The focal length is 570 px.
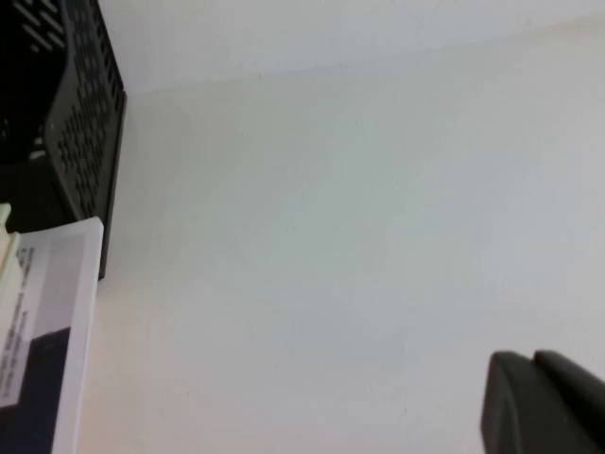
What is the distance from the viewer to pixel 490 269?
35.5 cm

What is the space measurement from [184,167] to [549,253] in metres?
0.28

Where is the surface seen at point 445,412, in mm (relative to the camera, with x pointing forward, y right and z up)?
(283, 71, -85)

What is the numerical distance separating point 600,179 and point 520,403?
37.6cm

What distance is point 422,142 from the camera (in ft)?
1.54

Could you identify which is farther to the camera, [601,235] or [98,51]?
[98,51]

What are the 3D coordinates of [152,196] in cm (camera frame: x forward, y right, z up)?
(43.7, -11.2, 3.3)

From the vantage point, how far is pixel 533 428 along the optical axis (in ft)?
0.28

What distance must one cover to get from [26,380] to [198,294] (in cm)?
11.7

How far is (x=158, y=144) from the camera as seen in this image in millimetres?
495

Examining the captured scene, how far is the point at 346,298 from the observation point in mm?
343

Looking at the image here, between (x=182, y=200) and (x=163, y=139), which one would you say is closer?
(x=182, y=200)

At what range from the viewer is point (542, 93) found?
518 millimetres

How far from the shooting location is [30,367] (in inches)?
10.32

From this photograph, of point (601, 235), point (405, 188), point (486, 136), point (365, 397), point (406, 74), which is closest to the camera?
point (365, 397)

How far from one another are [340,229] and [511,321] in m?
0.13

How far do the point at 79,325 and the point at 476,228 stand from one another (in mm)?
253

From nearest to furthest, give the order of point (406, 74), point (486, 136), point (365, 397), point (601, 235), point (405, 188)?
point (365, 397)
point (601, 235)
point (405, 188)
point (486, 136)
point (406, 74)

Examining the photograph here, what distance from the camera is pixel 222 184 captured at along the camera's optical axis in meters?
0.44

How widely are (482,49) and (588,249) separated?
30.7 cm

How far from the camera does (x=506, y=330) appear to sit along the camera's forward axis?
12.52 inches

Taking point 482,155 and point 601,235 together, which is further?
point 482,155

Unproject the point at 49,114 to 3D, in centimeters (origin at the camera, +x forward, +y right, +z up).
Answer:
(33.6, -14.5, 7.2)
